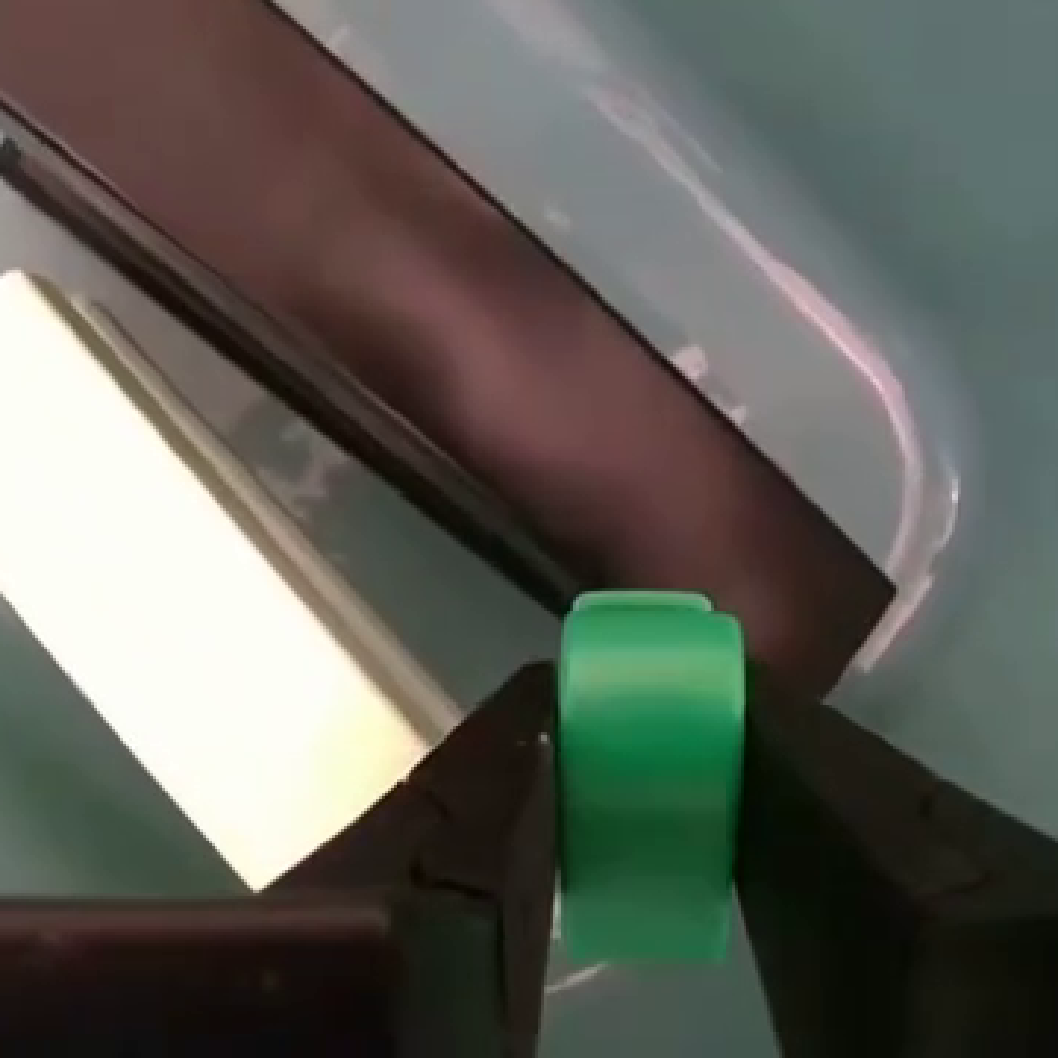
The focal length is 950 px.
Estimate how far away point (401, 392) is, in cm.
11.9
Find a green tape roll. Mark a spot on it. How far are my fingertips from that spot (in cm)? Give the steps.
Where the fingertips would meet: at (634, 697), depth ≈ 10.9 cm
Green tape roll: at (650, 671), depth ≈ 8.7 cm
Forward = object depth − fingertip depth = 8.7 − 10.9 = -2.2 cm
Right of the fingertips ≈ -0.1 cm
Down from the fingertips ≈ -0.6 cm
Distance = √(forward² + right² + down²) = √((-2.2)² + (-0.1)² + (-0.6)²) = 2.3 cm
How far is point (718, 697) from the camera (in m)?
0.087
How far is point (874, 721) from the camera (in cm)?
18.0
